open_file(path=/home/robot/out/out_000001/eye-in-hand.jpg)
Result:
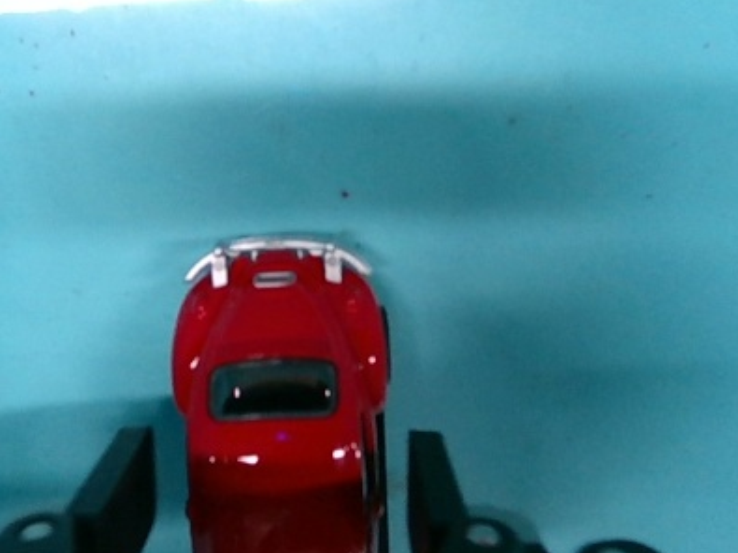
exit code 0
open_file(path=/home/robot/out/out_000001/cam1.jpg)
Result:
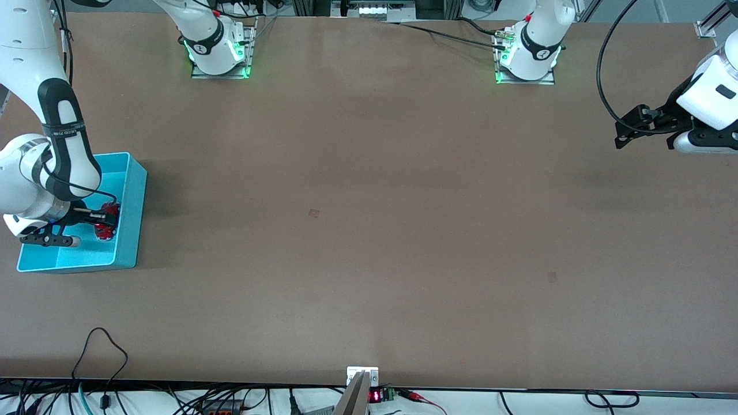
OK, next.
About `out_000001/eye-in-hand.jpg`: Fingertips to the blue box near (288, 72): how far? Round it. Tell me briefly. Close to 4 inches.
